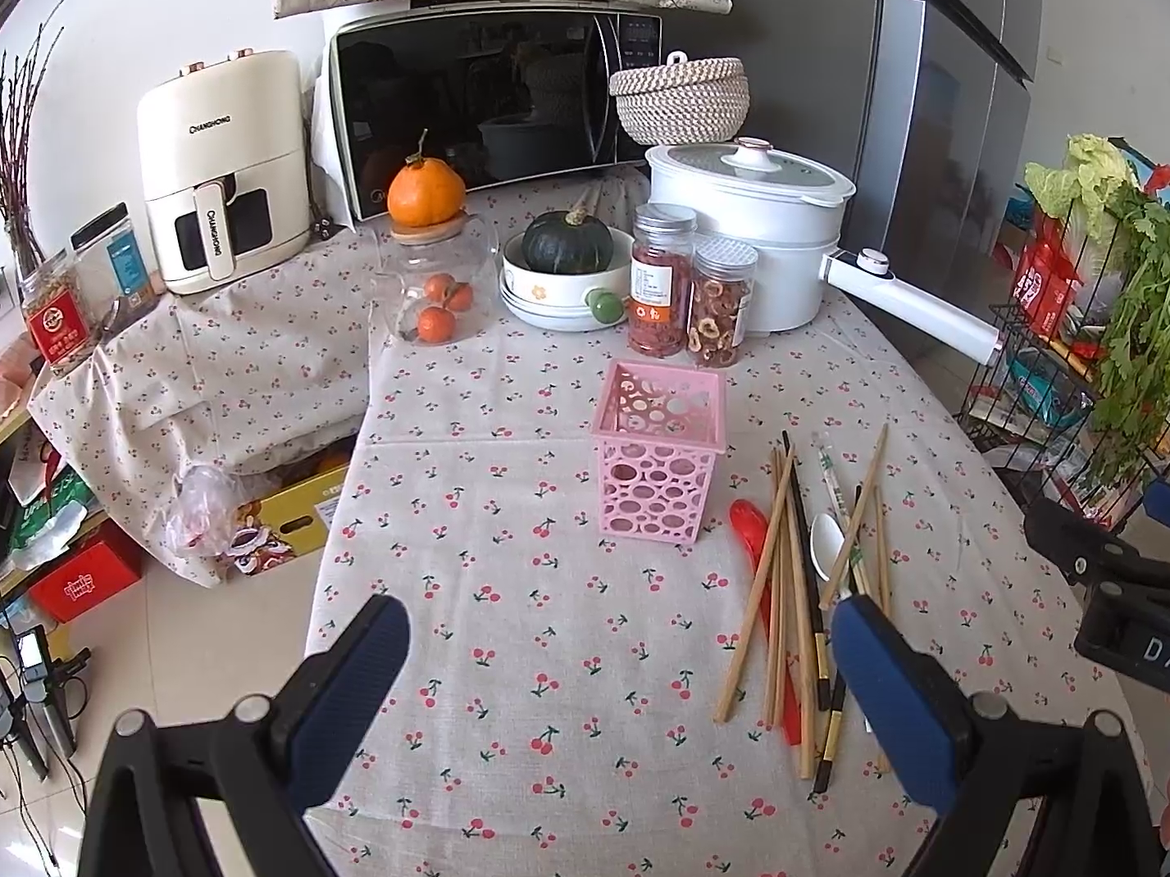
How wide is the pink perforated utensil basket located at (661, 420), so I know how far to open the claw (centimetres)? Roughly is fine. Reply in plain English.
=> The real-world width of the pink perforated utensil basket located at (661, 420) is close to 7 centimetres.
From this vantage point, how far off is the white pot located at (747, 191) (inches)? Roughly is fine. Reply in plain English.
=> The white pot located at (747, 191) sits 16 inches from the camera.
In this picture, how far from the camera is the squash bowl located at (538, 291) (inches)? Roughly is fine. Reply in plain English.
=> The range from the camera to the squash bowl located at (538, 291) is 19 inches.
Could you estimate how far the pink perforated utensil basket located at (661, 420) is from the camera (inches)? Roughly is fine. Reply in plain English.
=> The camera is separated from the pink perforated utensil basket located at (661, 420) by 14 inches.
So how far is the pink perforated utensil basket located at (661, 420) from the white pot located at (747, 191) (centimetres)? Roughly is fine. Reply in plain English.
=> The distance of the pink perforated utensil basket located at (661, 420) from the white pot located at (747, 191) is about 24 centimetres.
